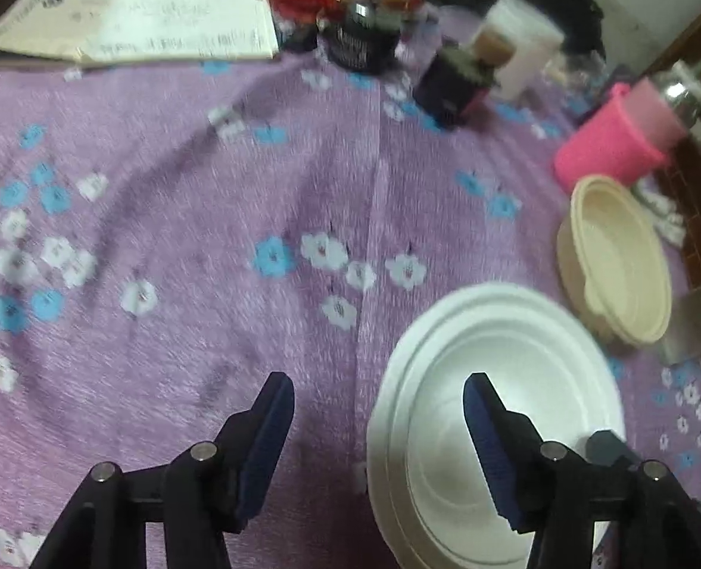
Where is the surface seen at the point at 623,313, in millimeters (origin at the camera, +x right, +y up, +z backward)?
(238, -26, -256)

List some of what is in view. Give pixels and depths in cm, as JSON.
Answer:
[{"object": "white cup", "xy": [526, 42], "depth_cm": 26.9}, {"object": "pink knitted bottle", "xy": [621, 137], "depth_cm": 23.5}, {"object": "cream plastic bowl", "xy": [615, 262], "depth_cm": 27.8}]

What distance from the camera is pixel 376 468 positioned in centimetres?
11.7

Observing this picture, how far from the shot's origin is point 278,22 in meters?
0.268

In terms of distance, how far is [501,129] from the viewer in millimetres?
312

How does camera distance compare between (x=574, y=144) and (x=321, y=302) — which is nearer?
(x=321, y=302)

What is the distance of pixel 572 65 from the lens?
0.835m

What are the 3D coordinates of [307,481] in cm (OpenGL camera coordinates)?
(-2.0, -8.6, -14.4)

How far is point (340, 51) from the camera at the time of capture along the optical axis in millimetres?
265

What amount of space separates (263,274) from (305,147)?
0.304 feet

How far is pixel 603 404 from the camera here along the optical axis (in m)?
0.155

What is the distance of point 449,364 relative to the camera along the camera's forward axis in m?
0.158

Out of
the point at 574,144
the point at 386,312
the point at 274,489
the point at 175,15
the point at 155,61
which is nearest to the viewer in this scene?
the point at 274,489

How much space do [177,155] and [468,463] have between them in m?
0.226

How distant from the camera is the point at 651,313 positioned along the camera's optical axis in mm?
234

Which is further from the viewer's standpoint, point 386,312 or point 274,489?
point 386,312

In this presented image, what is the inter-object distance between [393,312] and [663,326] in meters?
0.230

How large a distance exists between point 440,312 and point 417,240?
3.24 inches
